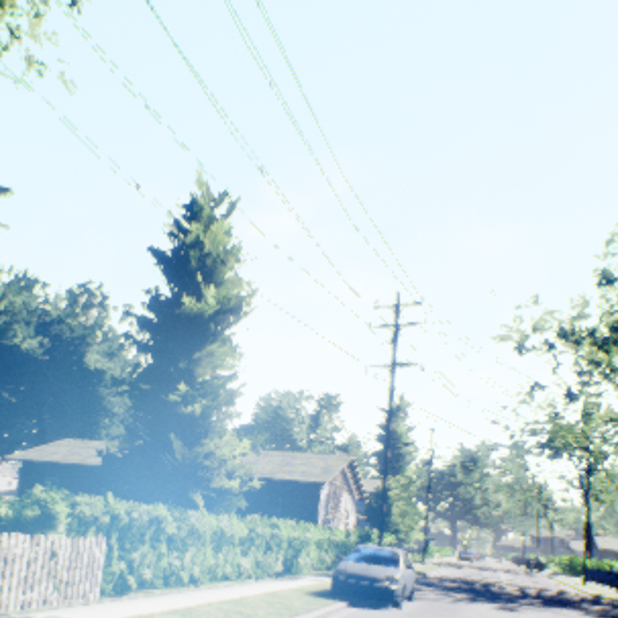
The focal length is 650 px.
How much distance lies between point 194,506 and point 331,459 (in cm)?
1063

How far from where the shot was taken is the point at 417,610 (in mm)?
17293

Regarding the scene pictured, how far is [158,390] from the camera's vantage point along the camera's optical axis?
31.6 metres

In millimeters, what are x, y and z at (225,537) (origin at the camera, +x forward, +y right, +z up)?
(18575, -2521, -6902)

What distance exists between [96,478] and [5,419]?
2241 cm

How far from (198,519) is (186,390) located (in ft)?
56.6

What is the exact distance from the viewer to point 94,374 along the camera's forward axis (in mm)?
55784

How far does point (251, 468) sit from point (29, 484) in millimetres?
15502

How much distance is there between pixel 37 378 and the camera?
54.6 metres

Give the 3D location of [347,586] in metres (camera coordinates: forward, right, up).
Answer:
(16.95, 1.05, -7.59)

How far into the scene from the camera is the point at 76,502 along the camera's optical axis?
37.5 feet

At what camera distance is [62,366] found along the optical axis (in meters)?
55.0

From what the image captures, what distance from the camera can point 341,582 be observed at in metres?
17.1

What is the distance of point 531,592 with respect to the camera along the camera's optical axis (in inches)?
1285

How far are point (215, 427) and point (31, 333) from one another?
24.8 metres

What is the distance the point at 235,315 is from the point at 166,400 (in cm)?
681

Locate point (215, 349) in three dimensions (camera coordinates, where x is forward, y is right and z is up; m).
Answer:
(34.93, -5.16, -2.37)

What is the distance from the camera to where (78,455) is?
39520 mm
